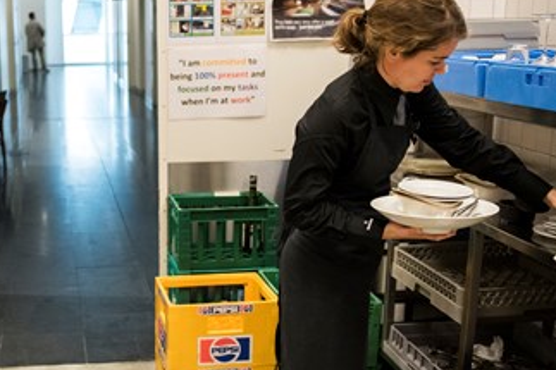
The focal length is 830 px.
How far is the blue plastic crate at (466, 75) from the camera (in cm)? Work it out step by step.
Edges: (434, 80), (485, 79)
True size: about 16.9 cm
Size in pixels = sqrt((485 - 434)^2 + (80 - 79)^2) = 51 px
Distance = focal length * true size / size in pixels = 830 * 16.9 / 51 = 275.0 cm
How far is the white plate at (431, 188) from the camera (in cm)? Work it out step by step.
Edges: (396, 185), (475, 193)
True size: about 21.0 cm
Size in pixels = sqrt((475 - 396)^2 + (193 - 185)^2) = 79 px
Distance = focal length * true size / size in pixels = 830 * 21.0 / 79 = 220.6 cm
